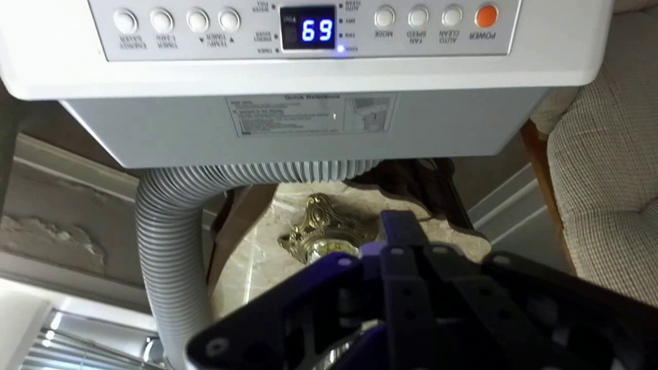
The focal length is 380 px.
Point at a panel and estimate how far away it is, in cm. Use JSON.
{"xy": [252, 40], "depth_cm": 28.2}
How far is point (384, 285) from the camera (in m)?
0.102
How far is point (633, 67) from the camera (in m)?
0.633
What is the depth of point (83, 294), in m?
1.078
